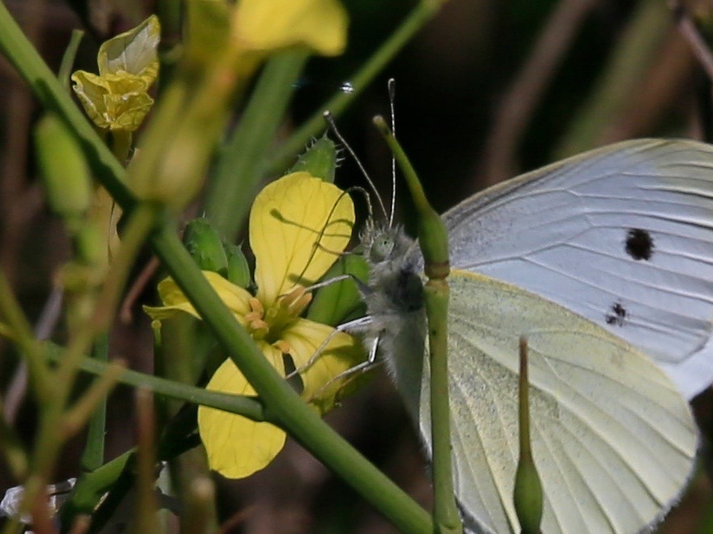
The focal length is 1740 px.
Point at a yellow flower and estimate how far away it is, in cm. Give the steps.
Location: (274, 313)
Opposite edges: (236, 476), (309, 174)
Size in pixels = sqrt((309 - 236)^2 + (476 - 174)^2) = 311 px
True size: about 2.3 cm
Distance from the camera = focal length * true size / size in pixels = 1740 * 2.3 / 311 = 12.9 cm
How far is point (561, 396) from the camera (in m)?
0.158
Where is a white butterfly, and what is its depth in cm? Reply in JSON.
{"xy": [593, 334], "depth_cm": 15.6}
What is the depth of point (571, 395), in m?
0.158
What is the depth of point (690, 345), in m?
0.154
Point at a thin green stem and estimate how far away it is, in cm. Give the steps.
Location: (437, 335)
Opposite edges: (380, 117), (457, 532)
Size in pixels = sqrt((457 - 380)^2 + (532 - 117)^2) = 422 px
True size: about 2.7 cm
Distance from the camera = focal length * true size / size in pixels = 1740 * 2.7 / 422 = 11.1 cm
